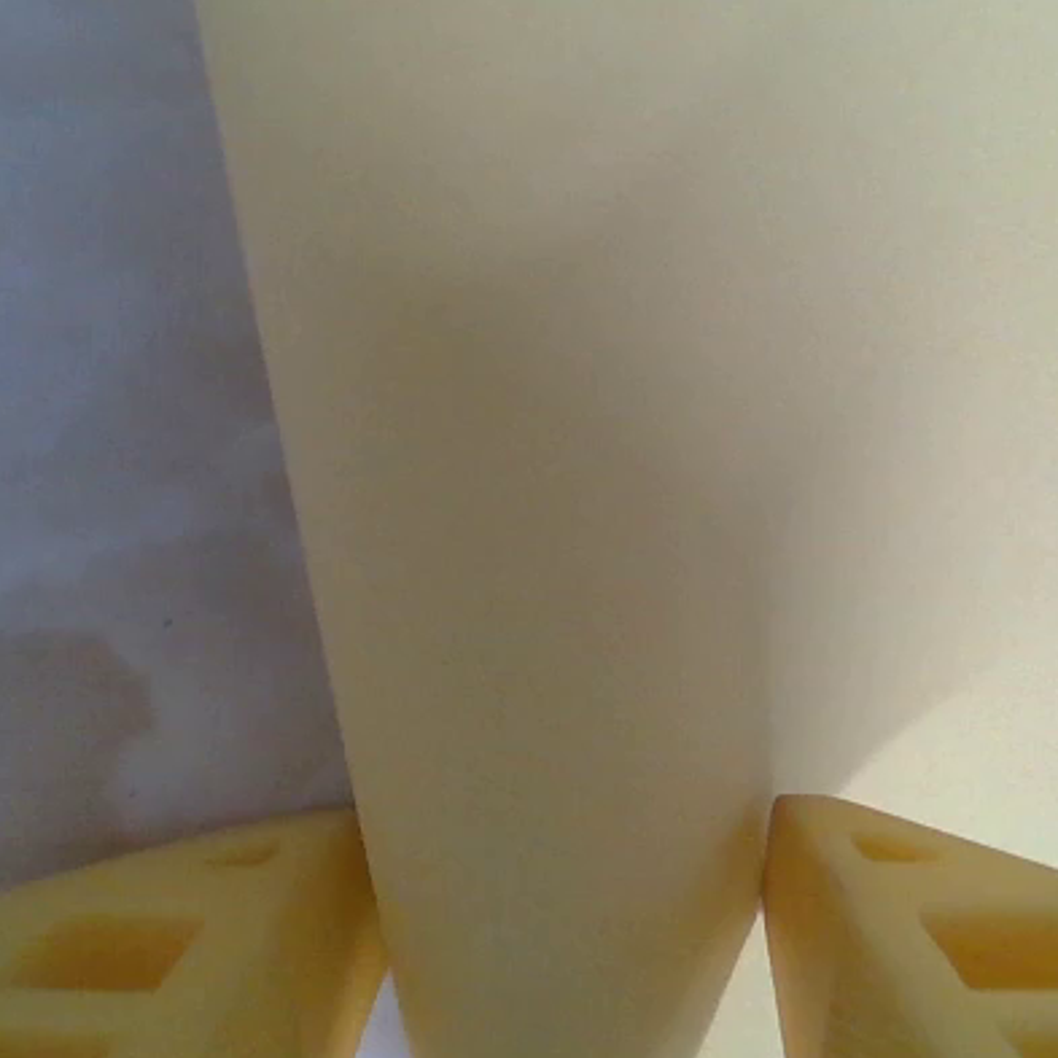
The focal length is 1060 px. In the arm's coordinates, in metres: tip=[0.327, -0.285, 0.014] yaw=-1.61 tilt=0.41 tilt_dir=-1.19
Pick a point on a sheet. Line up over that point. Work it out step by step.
Sheet: pixel (787, 340)
Where the gripper would land: (562, 845)
Gap right in the picture ≈ 0.018 m
Gap up in the picture ≈ 0.045 m
Picture right, in the arm's axes = (cos(yaw), sin(yaw)) = (cos(-1.61), sin(-1.61)) = (-0.039, -0.999)
Picture up, in the arm's axes = (-sin(yaw), cos(yaw)) = (0.999, -0.039)
Move = gap right × picture right + gap up × picture up = 0.018 × (-0.039, -0.999) + 0.045 × (0.999, -0.039) = (0.044, -0.020) m
Goal = tip + move = (0.327, -0.285) + (0.044, -0.020) = (0.371, -0.305) m
Length of the move = √(0.044² + (-0.020)²) = 0.048 m
Lined up to begin with (within 0.02 m)? 0.048 ≥ 0.02, so no
